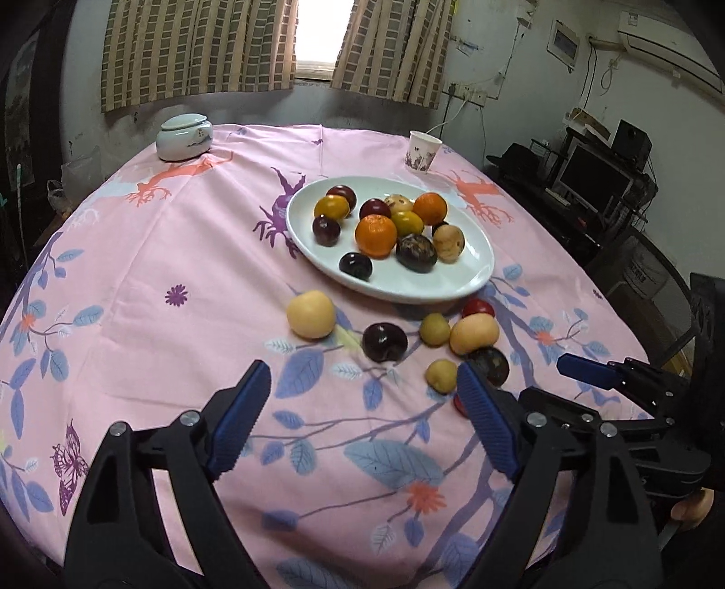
In this picture, how far from the camera is the surface at (333,173)?
A: 0.281 metres
B: 0.475 metres
C: 0.806 metres
D: 0.165 metres
Answer: B
How much farther than the surface at (194,441) is the surface at (194,261) from the camera?
A: 0.132 metres
B: 0.290 metres
C: 0.429 metres
D: 0.196 metres
Answer: D
Depth estimate for the surface at (572,210), please.
A: 4.237 metres
B: 9.065 metres
C: 0.926 metres
D: 1.981 metres
Answer: C
Is it the surface at (545,386) or the surface at (263,253) that's farther from the camera?
A: the surface at (263,253)
B: the surface at (545,386)
Answer: A
Estimate, in the real 3D scene, the distance from the surface at (572,210) to the surface at (194,441).
A: 1.993 metres
B: 1.351 metres
Answer: B
